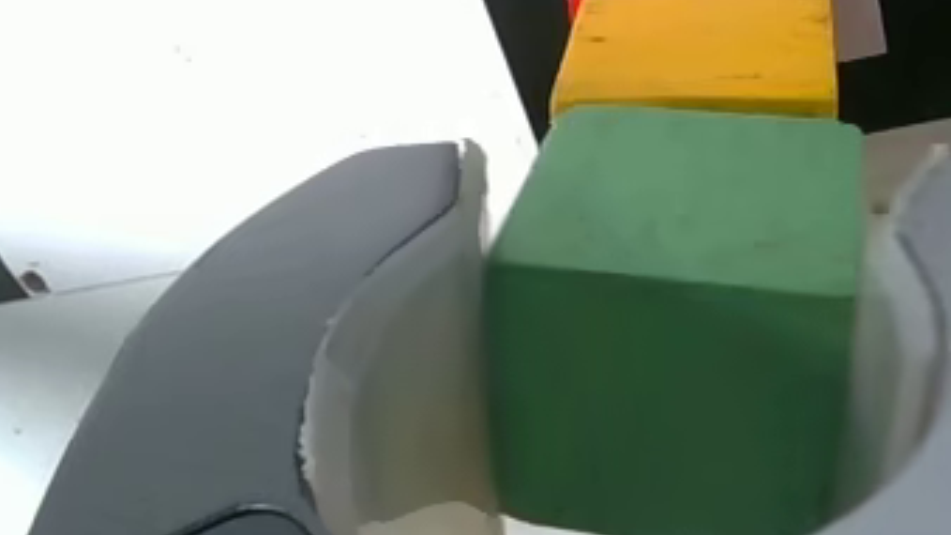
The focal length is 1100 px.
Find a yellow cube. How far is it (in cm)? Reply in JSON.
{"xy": [668, 46], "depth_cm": 16.0}
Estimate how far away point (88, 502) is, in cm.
7.8
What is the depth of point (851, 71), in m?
0.232
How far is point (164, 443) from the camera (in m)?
0.082
